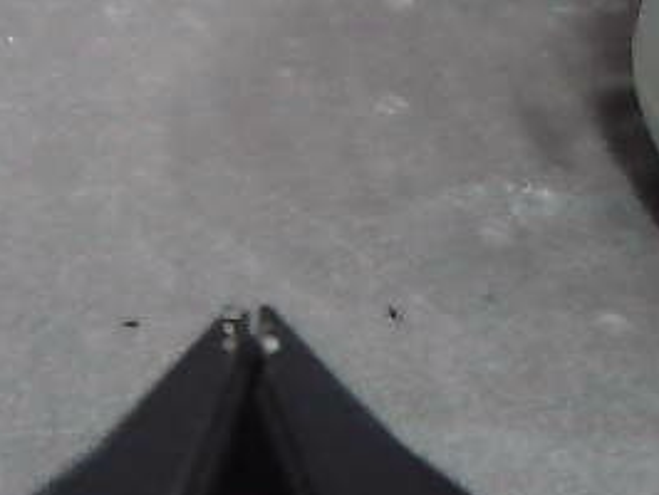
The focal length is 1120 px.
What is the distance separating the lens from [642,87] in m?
0.352

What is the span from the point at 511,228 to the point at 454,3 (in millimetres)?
149

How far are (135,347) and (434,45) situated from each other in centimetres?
19.2

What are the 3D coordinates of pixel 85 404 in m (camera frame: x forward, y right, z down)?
(0.288, -0.062, 0.040)

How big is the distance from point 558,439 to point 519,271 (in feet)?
0.203

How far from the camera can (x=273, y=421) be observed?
10.3cm

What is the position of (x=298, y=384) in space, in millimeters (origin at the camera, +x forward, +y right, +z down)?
(110, -3, 13)

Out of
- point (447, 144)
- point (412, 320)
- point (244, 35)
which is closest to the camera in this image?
point (412, 320)

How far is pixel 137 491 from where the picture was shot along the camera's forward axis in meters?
0.090

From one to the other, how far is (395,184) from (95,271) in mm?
101

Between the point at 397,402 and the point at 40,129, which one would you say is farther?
the point at 40,129

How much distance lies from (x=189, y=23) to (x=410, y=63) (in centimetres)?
9.3

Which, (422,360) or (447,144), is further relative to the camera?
(447,144)

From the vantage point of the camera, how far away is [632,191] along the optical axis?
36.4cm

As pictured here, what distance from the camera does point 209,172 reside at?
1.204 ft

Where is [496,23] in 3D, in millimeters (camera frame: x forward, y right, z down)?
(449, 67, -90)

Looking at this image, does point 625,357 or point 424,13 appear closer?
point 625,357

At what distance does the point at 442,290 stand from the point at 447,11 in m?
0.173

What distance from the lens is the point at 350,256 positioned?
1.104 feet

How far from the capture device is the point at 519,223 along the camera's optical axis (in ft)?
1.147

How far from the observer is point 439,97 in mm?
405

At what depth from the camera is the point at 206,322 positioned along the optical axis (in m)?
0.313

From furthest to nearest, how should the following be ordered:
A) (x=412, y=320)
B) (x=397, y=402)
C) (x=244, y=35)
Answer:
(x=244, y=35) → (x=412, y=320) → (x=397, y=402)
